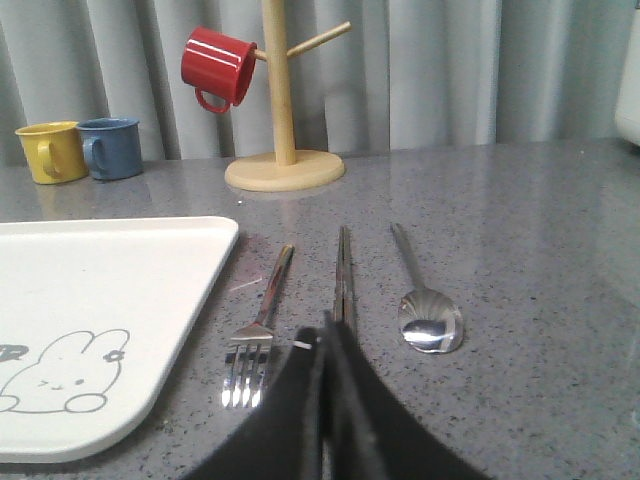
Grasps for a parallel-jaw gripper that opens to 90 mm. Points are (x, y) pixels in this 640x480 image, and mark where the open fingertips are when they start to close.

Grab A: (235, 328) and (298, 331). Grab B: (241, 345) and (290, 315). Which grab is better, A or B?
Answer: A

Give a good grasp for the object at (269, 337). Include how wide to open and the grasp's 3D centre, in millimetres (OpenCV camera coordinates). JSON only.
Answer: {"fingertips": [[239, 325], [298, 334]], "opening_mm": 38, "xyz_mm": [-29, 60, 293]}

